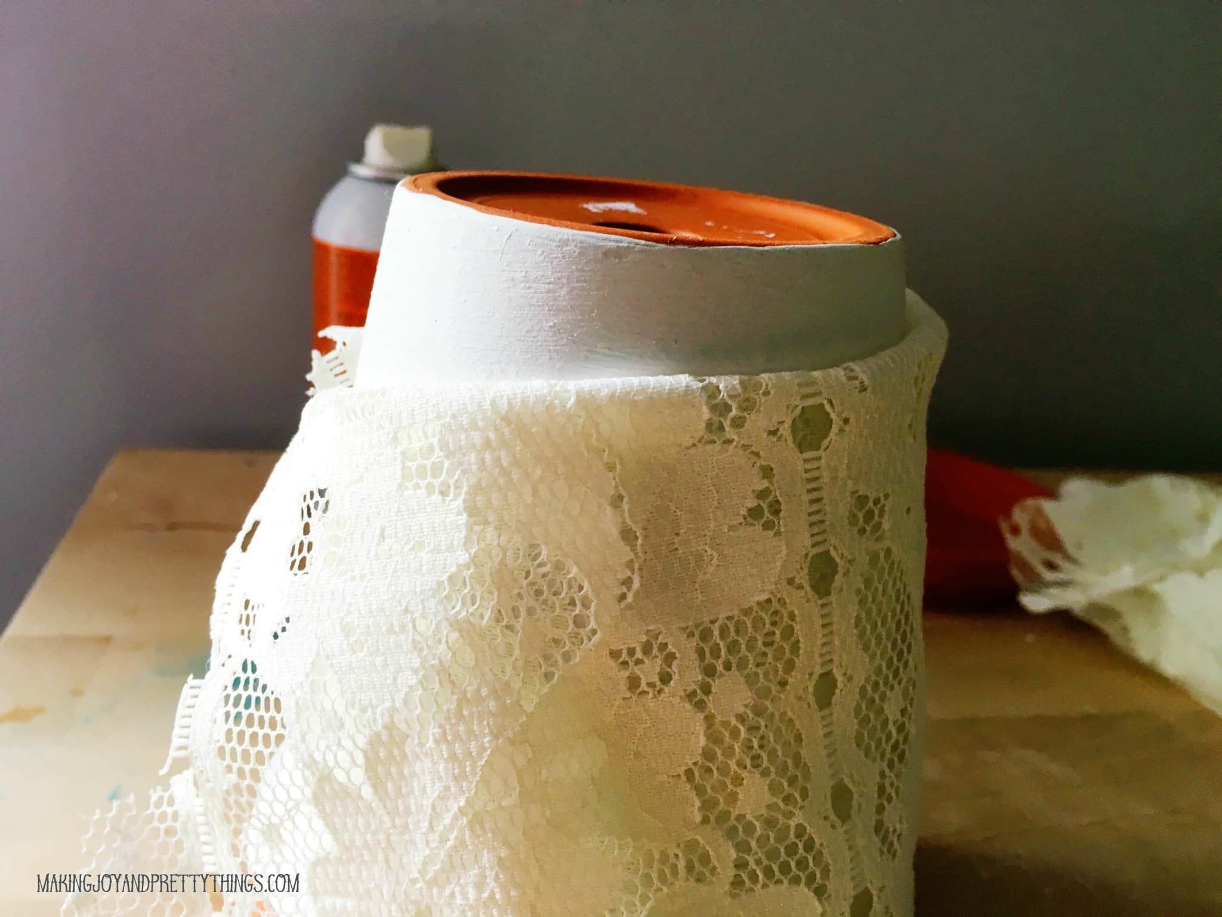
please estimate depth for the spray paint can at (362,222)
~60cm.

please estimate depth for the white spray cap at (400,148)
~60cm.

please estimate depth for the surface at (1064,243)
~72cm.

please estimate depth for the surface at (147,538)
~61cm.

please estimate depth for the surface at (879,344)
~40cm.

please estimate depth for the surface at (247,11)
~64cm.

